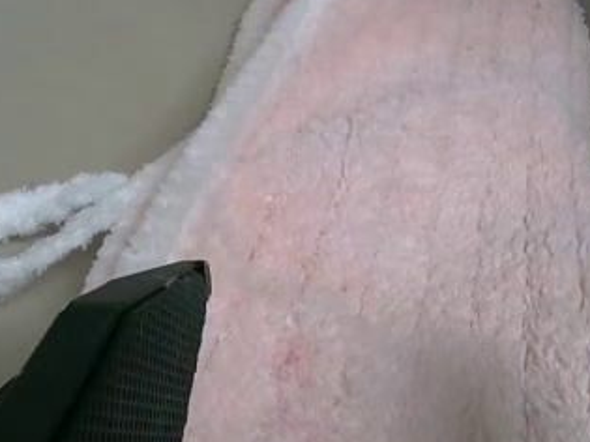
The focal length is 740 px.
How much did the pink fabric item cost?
Can't tell from the photo.
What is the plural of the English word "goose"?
It's "geese".
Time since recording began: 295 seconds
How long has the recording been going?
The recording has been going for 295 seconds.
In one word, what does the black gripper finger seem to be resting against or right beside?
Towel
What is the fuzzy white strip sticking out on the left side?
It looks like a fluffy loop or cord attached to the edge of the pink cloth.
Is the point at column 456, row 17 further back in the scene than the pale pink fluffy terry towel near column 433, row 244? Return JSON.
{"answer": true}
